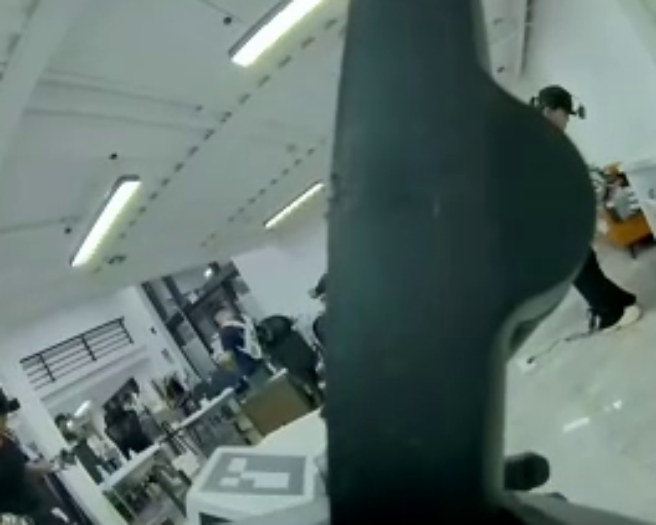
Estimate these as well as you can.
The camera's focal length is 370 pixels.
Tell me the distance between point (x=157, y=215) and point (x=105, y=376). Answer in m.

2.58

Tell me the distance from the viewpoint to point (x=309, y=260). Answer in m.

5.39

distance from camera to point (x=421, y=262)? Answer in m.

0.06

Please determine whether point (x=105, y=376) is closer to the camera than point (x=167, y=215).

No.

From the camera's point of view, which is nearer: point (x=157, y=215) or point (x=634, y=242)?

point (x=634, y=242)

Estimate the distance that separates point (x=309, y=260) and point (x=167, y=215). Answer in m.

1.91

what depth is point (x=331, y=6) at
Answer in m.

2.61

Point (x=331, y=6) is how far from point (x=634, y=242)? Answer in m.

3.18

